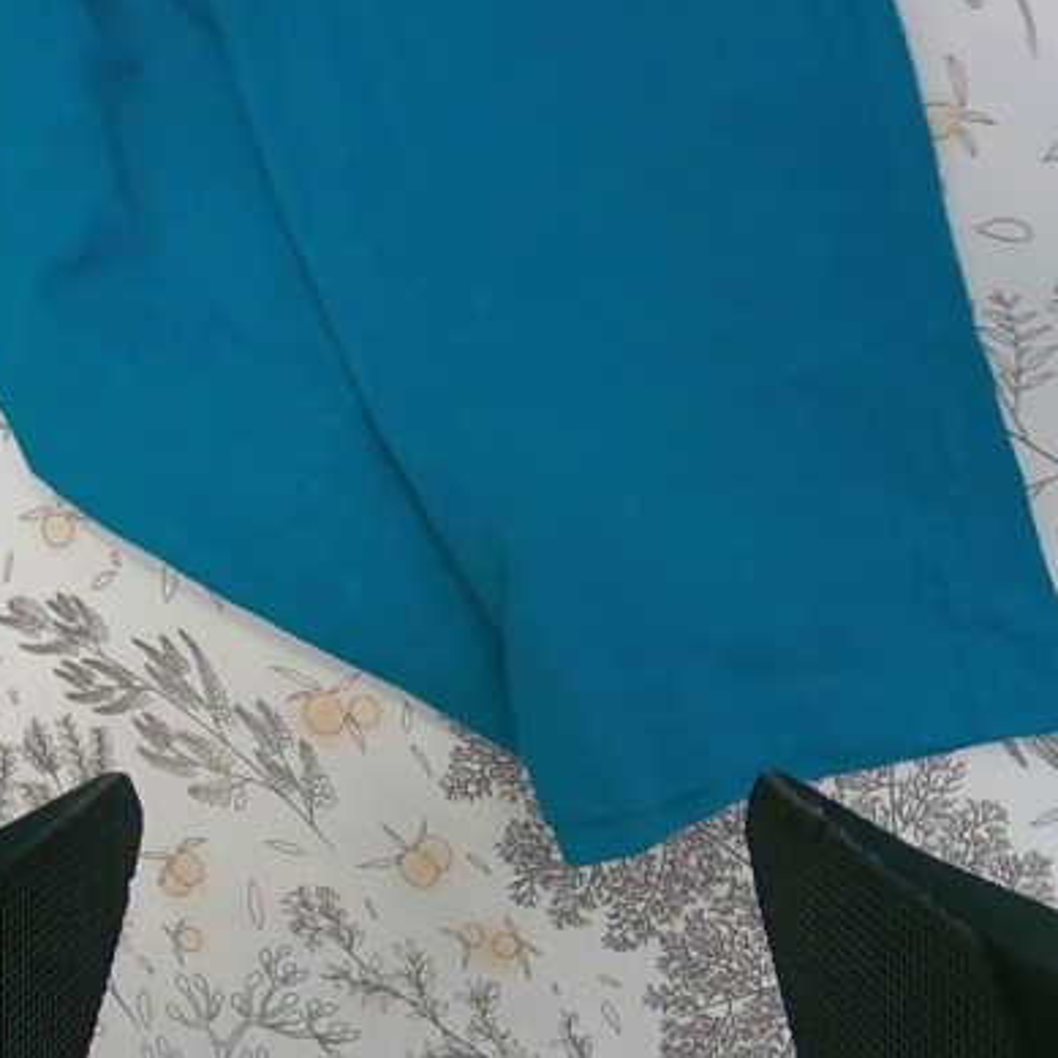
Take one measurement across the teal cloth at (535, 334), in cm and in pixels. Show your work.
Real size ≈ 22.8 cm
Opposite edges: (38, 473), (945, 221)
Apparent size = √((945 - 38)² + (473 - 221)²) = 941 px
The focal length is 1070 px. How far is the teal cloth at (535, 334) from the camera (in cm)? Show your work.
Depth = focal length · real size / apparent size = 1070 · 22.8 / 941 = 25.9 cm
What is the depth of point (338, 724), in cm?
28.2
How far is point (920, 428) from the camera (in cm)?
24.6
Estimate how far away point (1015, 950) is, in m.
0.08
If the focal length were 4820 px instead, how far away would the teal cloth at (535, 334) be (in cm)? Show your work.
Depth = focal length · real size / apparent size = 4820 · 22.8 / 941 = 116.8 cm
